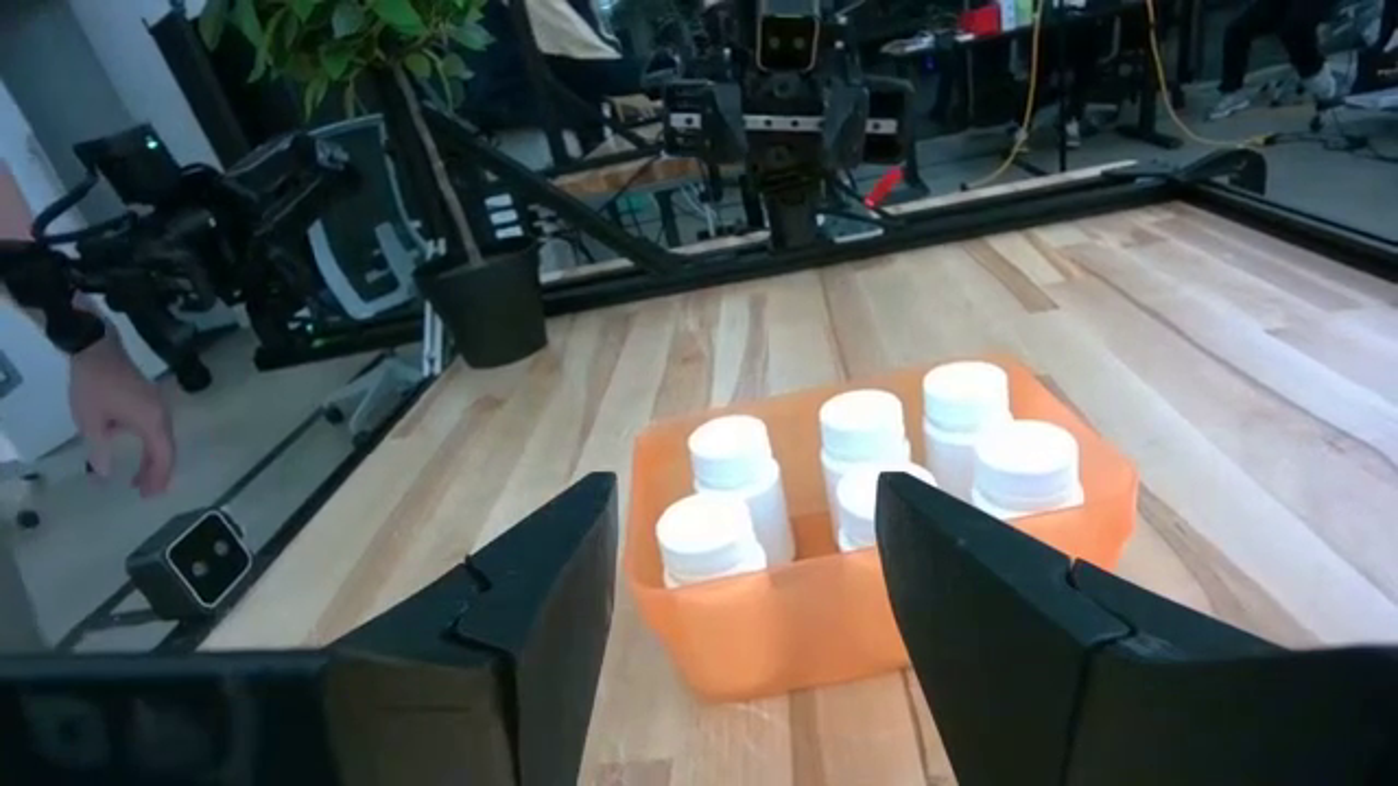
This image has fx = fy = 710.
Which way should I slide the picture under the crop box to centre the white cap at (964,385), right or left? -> left
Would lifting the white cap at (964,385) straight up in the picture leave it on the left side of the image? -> no
